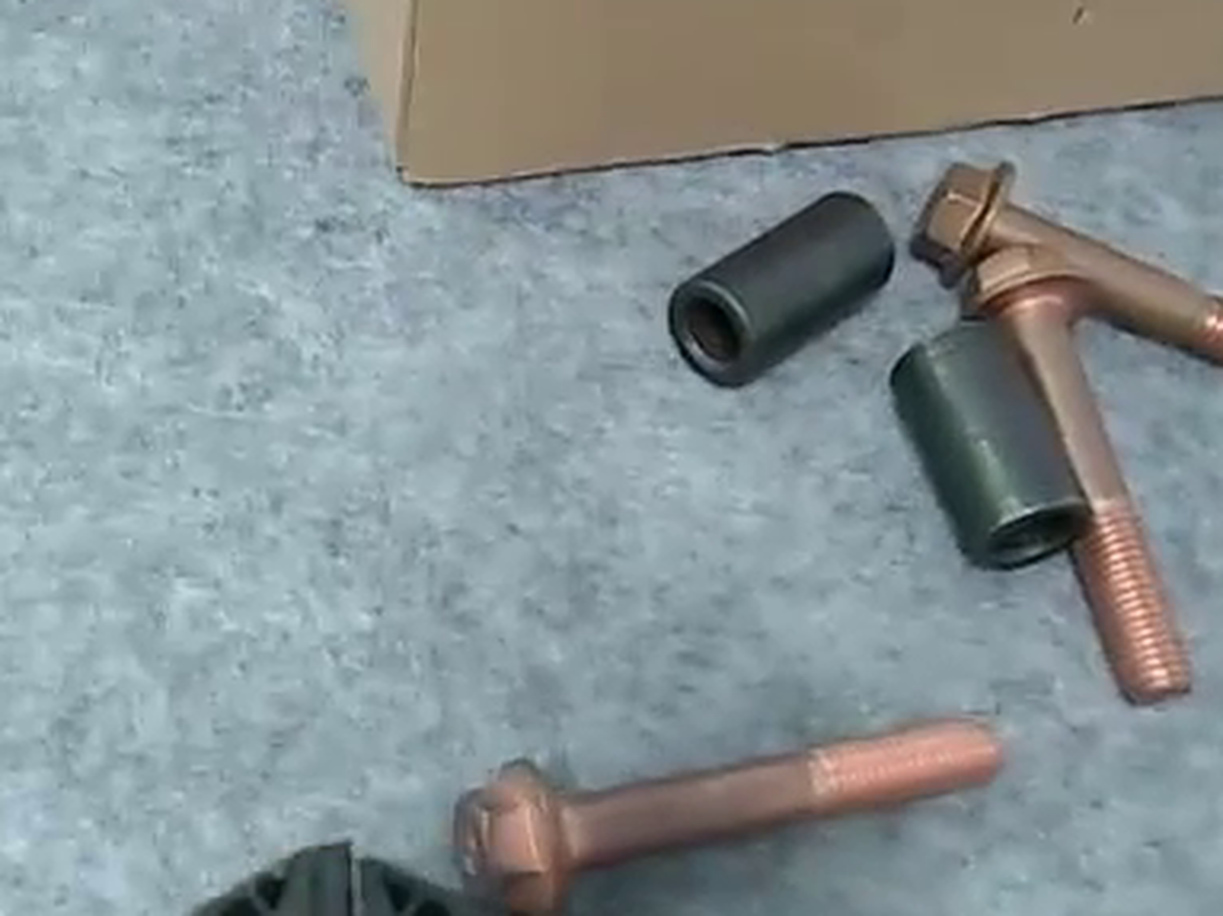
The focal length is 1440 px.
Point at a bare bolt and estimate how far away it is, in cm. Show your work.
Pixel: (1033, 292)
Opposite edges: (1011, 250), (1186, 689)
Size in pixels = sqrt((1186 - 1011)**2 + (689 - 250)**2) = 473 px
Real size ~ 7.4 cm
Distance = focal length * real size / size in pixels = 1440 * 7.4 / 473 = 22.5 cm
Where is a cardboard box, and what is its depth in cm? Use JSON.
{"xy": [550, 20], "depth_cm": 22.0}
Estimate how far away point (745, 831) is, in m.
0.185
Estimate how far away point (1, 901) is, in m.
0.178
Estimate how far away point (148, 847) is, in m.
0.183
